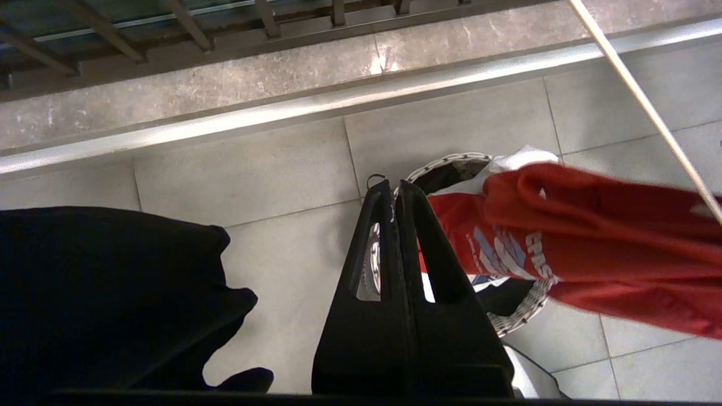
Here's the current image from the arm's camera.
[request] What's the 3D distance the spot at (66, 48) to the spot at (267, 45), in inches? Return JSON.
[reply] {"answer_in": 14.3}
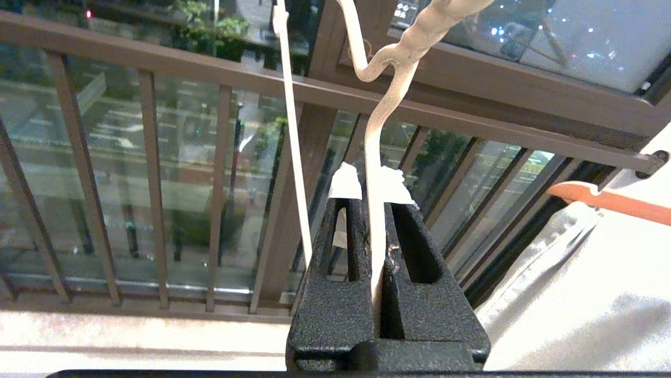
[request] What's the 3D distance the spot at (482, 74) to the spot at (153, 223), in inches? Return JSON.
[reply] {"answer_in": 30.6}
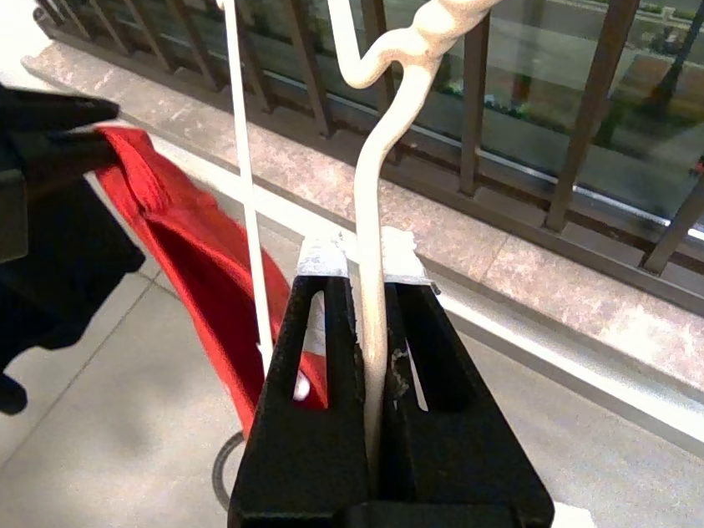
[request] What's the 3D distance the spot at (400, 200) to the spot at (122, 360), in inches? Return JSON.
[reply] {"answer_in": 28.7}
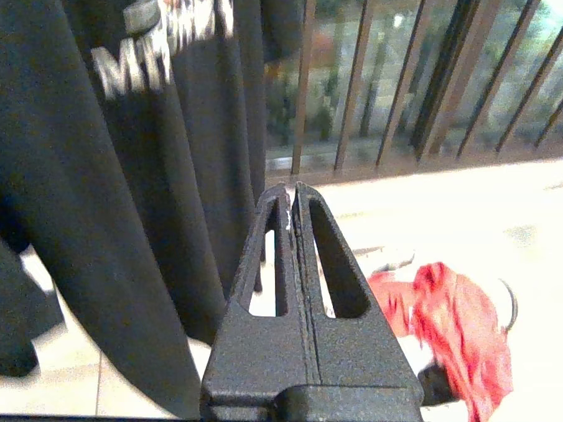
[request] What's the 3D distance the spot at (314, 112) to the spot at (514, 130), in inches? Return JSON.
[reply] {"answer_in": 24.1}
